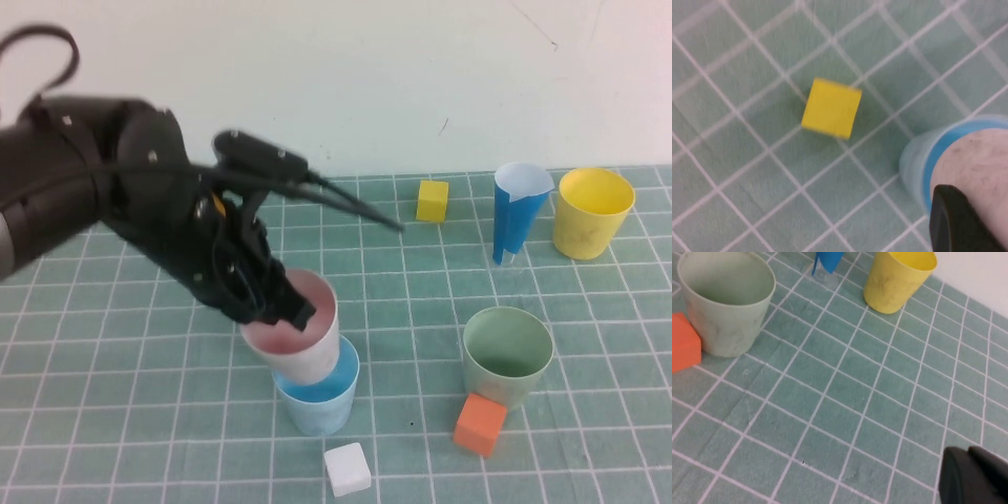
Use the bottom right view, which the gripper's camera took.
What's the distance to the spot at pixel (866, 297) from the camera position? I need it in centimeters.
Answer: I'd say 45.9 centimeters.
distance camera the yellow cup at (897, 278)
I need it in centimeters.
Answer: That's 40.3 centimeters.
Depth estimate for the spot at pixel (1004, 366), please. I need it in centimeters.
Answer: Roughly 49.8 centimeters from the viewpoint.
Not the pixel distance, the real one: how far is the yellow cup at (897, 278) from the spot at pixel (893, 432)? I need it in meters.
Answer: The distance is about 0.195 meters.
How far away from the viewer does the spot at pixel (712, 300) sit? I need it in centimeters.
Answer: Around 32.5 centimeters.
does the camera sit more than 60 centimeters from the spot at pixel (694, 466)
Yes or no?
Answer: no
